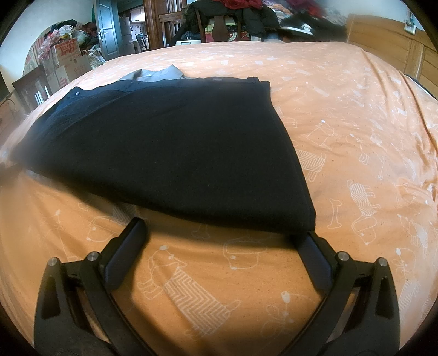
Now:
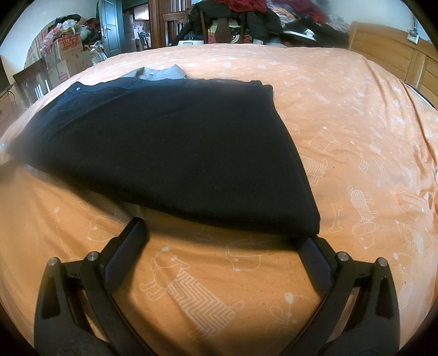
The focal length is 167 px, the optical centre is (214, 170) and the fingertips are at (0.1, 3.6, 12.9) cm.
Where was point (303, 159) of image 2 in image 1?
[301, 153]
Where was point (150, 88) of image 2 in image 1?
[148, 89]
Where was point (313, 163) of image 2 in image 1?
[311, 157]
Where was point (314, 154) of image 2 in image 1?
[312, 148]
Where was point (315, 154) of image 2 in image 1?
[313, 148]
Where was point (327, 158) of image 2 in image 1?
[325, 151]
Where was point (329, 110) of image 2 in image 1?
[328, 103]
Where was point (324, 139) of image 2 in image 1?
[323, 133]
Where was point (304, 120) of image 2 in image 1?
[302, 113]
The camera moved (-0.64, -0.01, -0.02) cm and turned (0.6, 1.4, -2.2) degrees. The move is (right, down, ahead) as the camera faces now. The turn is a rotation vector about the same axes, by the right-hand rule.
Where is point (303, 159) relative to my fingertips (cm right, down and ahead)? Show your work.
Match in image 1: (301, 153)
Lens distortion: too large to triangulate
Depth by eye ≈ 14.3 cm
Right of the camera ≈ 8.5 cm
Down from the camera ≈ -1.0 cm
Offset = (right, down, depth) - fingertips = (8.5, -1.0, 14.3) - (0.1, 3.6, 12.9) = (8.4, -4.6, 1.4) cm
If I closed now, would that point be between the fingertips? no
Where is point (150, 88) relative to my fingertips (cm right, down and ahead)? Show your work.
Match in image 1: (148, 89)
Lens distortion: too large to triangulate
Depth by eye ≈ 20.4 cm
Right of the camera ≈ -9.1 cm
Down from the camera ≈ -11.7 cm
Offset = (right, down, depth) - fingertips = (-9.1, -11.7, 20.4) - (0.1, 3.6, 12.9) = (-9.2, -15.3, 7.5) cm
If I closed now, would that point be between the fingertips? no
